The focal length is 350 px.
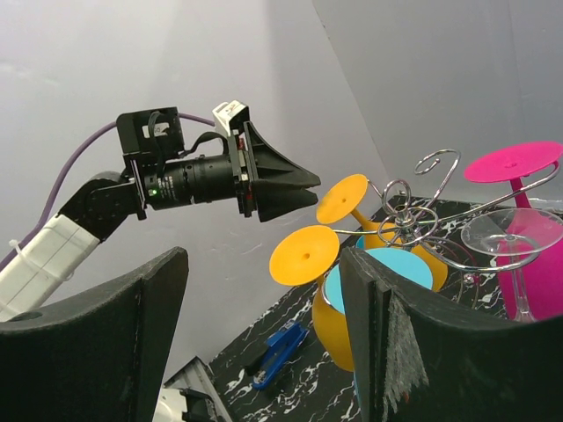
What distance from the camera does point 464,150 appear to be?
2.623 feet

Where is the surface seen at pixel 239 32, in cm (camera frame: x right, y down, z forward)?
(-9.7, -41.5, 78.3)

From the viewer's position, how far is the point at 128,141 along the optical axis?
0.374 metres

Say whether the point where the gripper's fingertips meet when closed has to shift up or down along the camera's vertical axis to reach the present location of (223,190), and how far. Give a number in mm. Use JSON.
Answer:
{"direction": "up", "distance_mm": 45}

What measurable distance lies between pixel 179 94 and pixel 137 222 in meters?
0.291

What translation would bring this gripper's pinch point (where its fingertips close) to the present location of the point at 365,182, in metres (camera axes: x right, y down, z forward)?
(0.103, -0.053, 0.245)

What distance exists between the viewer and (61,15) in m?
0.629

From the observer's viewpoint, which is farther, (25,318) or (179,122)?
(179,122)

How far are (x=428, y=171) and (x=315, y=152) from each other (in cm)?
30.5

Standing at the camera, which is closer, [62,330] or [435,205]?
[62,330]

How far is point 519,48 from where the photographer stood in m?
0.595

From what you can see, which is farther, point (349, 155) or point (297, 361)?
point (349, 155)

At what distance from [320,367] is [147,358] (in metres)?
0.606

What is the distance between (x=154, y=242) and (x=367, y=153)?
2.056 ft

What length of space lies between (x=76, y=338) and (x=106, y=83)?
0.741 meters

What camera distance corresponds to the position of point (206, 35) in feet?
2.462

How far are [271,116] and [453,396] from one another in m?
0.833

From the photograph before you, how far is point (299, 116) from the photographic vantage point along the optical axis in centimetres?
88.3

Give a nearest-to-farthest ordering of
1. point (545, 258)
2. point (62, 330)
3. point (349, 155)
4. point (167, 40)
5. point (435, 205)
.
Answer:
1. point (62, 330)
2. point (545, 258)
3. point (167, 40)
4. point (435, 205)
5. point (349, 155)

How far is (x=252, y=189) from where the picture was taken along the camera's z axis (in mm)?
395

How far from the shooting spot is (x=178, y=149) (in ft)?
1.307

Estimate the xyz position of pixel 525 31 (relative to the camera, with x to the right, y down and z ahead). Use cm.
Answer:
(40.8, -30.7, 57.4)

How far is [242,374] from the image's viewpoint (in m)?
0.730

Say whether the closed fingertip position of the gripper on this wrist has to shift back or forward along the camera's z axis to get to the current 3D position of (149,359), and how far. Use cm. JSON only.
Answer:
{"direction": "back", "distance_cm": 4.6}

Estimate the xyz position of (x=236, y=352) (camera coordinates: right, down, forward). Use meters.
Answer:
(-0.107, 0.321, 0.803)

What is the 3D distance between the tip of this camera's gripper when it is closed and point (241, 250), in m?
0.721

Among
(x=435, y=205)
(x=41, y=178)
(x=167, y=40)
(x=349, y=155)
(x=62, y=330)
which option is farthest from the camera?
(x=349, y=155)
